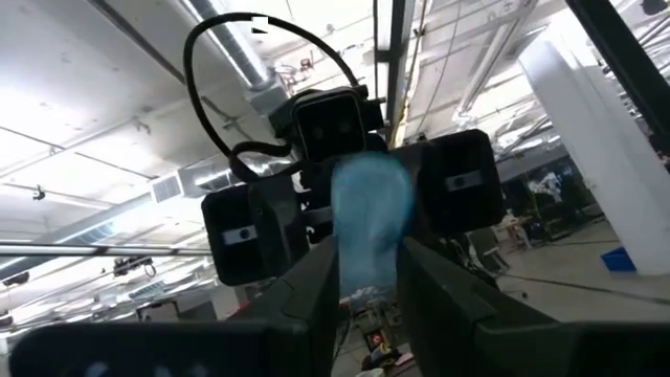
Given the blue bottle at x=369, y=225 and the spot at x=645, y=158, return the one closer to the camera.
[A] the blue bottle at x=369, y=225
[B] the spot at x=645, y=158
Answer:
A
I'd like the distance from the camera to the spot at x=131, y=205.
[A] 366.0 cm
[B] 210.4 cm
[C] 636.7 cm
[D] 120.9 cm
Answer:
A
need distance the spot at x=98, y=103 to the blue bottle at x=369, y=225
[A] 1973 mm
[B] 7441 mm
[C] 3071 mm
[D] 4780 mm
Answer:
C
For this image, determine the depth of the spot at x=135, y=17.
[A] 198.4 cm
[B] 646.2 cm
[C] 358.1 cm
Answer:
A
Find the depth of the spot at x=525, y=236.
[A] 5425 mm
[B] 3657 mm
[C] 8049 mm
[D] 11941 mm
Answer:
A
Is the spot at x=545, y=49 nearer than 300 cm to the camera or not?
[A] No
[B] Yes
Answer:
A
